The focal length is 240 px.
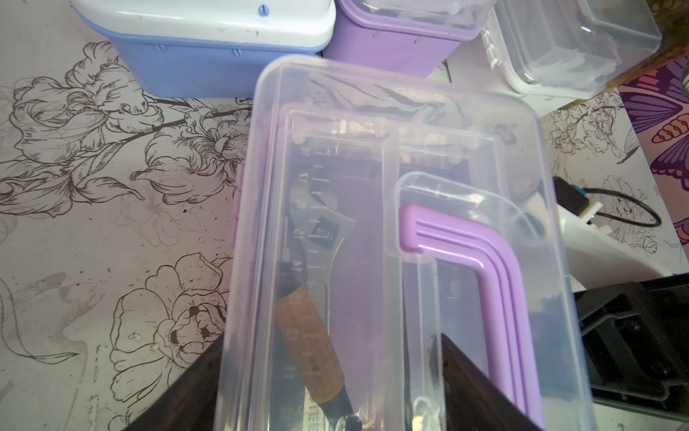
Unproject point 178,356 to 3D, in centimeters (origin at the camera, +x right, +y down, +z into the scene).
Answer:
(-10.9, 9.5, 16.9)

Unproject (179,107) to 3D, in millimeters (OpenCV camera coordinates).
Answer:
(-130, -82, 202)

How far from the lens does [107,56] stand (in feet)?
0.633

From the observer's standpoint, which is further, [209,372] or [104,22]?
[104,22]

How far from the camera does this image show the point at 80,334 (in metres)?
0.155

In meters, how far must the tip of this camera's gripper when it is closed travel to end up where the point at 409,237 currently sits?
0.050

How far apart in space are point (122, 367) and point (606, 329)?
0.308 metres

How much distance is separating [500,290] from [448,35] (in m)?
0.228

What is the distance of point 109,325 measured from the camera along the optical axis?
16.1 cm

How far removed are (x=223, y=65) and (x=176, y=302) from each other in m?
0.165

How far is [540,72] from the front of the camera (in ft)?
0.793

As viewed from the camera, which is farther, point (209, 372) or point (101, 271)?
point (101, 271)

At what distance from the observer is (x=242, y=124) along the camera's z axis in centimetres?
21.6

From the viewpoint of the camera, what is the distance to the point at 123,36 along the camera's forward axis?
5.53 inches

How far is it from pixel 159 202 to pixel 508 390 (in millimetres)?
229

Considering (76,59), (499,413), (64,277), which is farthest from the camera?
(76,59)

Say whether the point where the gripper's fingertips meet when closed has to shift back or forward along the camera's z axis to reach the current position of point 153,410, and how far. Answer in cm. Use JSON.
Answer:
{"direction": "back", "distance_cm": 3.4}

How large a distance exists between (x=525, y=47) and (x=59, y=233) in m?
0.418

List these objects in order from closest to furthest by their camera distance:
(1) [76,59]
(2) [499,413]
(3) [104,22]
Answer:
(2) [499,413] < (3) [104,22] < (1) [76,59]

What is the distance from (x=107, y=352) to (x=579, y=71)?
18.48 inches

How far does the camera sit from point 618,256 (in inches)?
6.73

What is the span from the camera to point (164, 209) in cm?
18.4

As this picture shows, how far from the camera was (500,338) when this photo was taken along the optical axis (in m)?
0.090

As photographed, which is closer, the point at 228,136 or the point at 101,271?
the point at 101,271

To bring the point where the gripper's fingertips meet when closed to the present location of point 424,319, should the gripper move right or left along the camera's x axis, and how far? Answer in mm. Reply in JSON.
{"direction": "right", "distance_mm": 34}

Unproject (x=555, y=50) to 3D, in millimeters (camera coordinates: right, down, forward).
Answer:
(209, -143, 228)

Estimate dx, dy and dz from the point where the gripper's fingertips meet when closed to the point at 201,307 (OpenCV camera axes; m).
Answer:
(-0.099, 0.016, 0.084)
